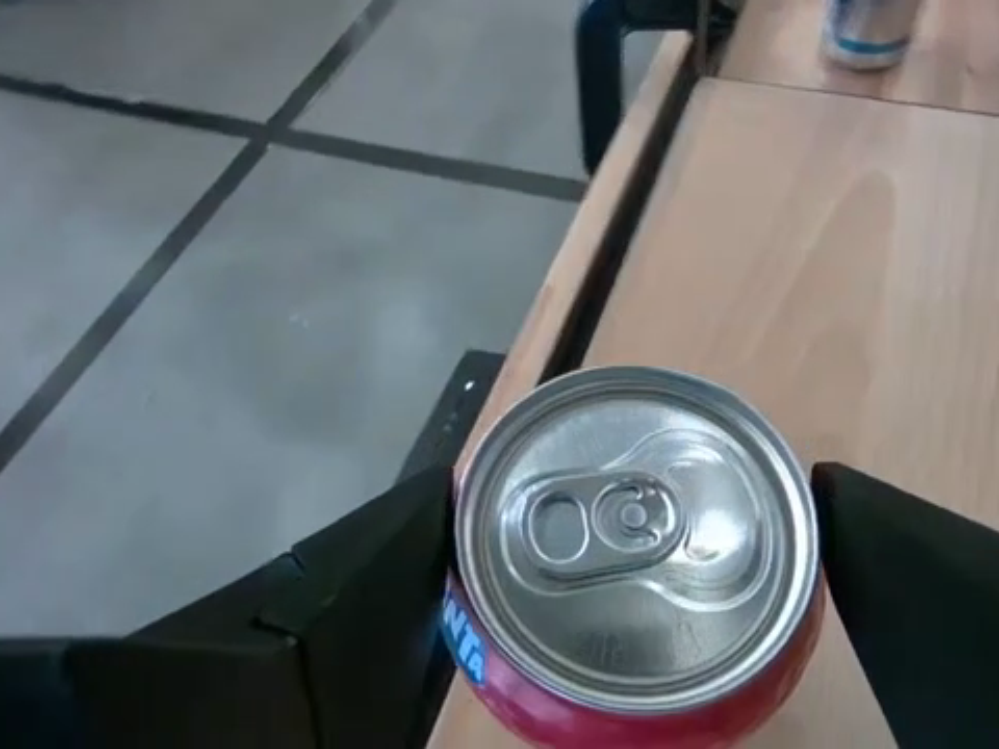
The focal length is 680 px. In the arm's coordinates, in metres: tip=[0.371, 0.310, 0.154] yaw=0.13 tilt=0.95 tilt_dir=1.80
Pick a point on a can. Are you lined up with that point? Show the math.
Can: at (633, 550)
Where the gripper would land, going straight down: (638, 498)
Error right in the image ≈ -0.001 m
Error up in the image ≈ -0.013 m
Image right, in the arm's axes = (cos(yaw), sin(yaw)) = (cos(0.13), sin(0.13)) = (0.992, 0.130)
Image up, in the arm's axes = (-sin(yaw), cos(yaw)) = (-0.130, 0.992)
Move = error right × image right + error up × image up = -0.001 × (0.992, 0.130) + (-0.013) × (-0.130, 0.992) = (0.001, -0.013) m
Target = tip + move = (0.371, 0.310) + (0.001, -0.013) = (0.372, 0.297) m
Length of the move = √(0.001² + (-0.013)²) = 0.013 m
Lined up (within 0.02 m)? 0.013 < 0.02, so yes
